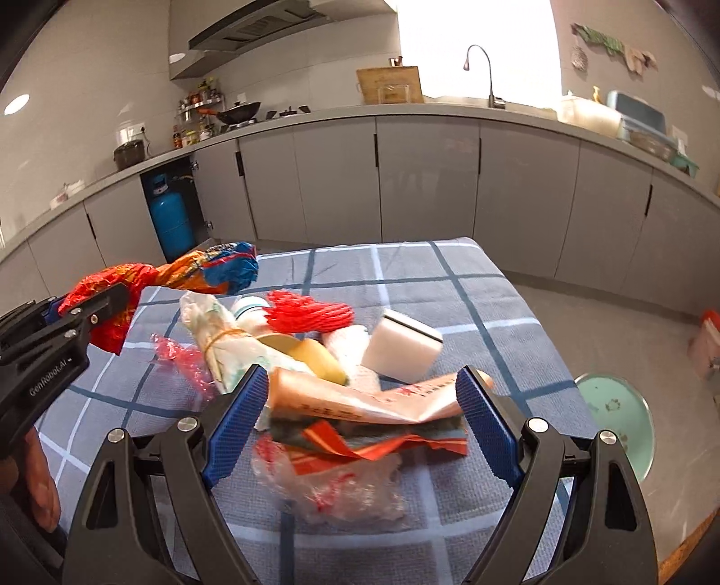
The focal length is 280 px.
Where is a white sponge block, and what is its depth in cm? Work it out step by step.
Position in the image: (403, 348)
Edges: (371, 335), (432, 363)
Size in pixels = √((432 - 371)² + (363 - 335)²) = 67 px
Actual size ≈ 5.8 cm
Depth = focal length × actual size / size in pixels = 280 × 5.8 / 67 = 24.2 cm
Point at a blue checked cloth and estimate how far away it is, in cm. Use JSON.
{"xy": [446, 285], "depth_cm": 37.7}
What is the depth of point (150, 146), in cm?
145.5
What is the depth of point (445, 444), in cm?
16.3
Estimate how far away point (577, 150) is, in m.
0.715
